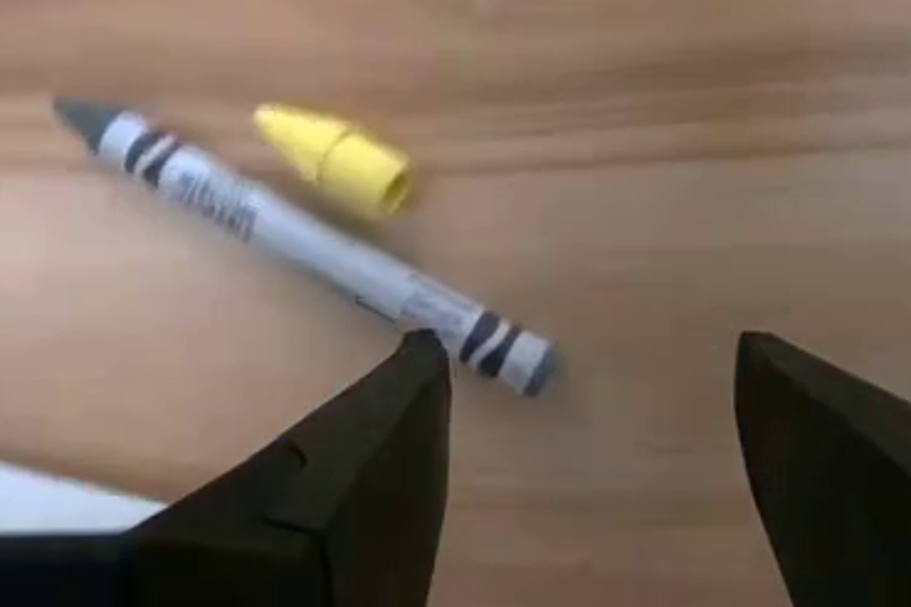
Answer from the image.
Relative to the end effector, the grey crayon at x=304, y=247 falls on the left.
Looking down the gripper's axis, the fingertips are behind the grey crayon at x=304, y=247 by 0.020 m.
